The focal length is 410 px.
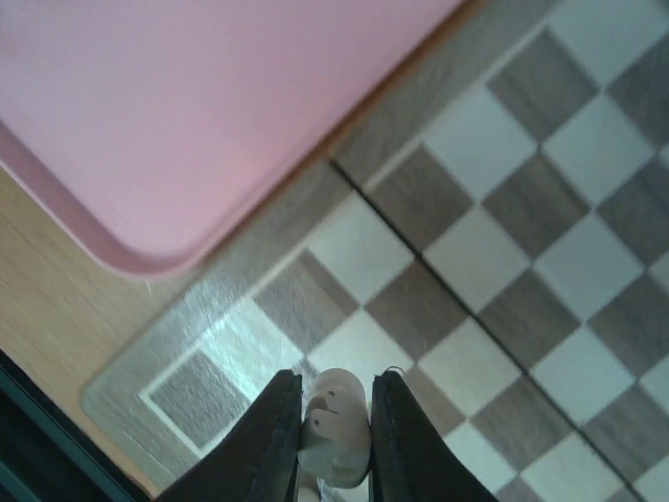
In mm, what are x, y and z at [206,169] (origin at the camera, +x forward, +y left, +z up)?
(178, 56, 35)

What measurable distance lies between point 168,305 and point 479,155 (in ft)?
0.435

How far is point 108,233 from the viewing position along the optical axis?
18.1 centimetres

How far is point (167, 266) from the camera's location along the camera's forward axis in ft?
0.579

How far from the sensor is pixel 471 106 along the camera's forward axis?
0.491 ft

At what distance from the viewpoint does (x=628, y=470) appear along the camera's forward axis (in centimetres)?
15.8

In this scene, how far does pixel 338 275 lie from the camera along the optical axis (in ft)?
0.512

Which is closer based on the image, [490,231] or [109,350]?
[490,231]

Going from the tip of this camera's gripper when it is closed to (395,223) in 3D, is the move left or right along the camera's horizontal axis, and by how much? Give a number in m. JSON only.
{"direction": "right", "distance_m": 0.022}

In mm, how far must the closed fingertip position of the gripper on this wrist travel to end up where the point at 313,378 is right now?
68

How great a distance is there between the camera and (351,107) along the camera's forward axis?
0.535 feet

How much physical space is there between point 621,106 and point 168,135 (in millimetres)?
180

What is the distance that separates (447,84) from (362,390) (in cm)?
11.2

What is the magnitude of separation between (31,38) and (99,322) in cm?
12.8

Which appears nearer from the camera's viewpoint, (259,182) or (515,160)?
(515,160)

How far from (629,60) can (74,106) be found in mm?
223

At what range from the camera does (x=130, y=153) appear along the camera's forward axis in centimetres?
17.9

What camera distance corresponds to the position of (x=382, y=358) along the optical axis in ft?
0.520

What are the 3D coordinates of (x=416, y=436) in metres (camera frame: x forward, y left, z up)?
(0.062, -0.012, -0.028)

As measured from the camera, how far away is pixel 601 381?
0.156 m

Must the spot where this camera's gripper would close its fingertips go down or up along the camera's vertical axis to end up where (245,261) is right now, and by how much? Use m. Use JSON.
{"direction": "up", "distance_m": 0.029}

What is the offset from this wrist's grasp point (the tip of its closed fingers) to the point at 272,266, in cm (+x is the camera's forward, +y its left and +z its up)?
(6.2, 2.5, 2.8)

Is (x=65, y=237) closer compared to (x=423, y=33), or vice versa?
(x=423, y=33)

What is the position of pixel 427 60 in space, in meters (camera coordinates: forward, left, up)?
(0.150, -0.034, 0.070)

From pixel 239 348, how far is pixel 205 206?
64mm
